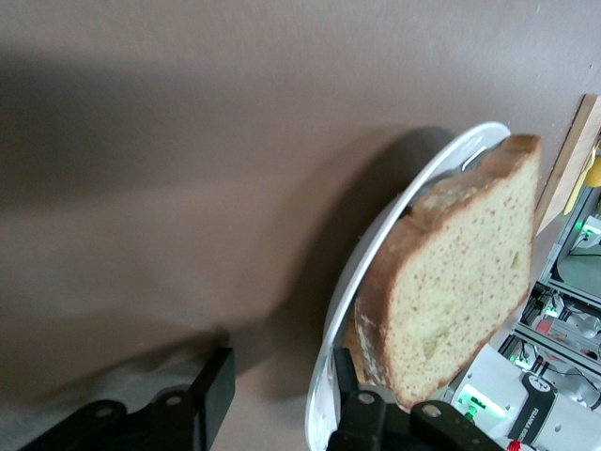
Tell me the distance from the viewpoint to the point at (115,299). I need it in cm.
10.7 centimeters.

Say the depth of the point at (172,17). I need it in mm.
89 millimeters.

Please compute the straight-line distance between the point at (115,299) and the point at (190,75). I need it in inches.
2.7 inches.

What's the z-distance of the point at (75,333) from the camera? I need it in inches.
4.0 inches.

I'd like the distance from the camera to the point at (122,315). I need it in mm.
110 millimeters.

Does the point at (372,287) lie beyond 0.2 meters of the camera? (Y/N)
N.

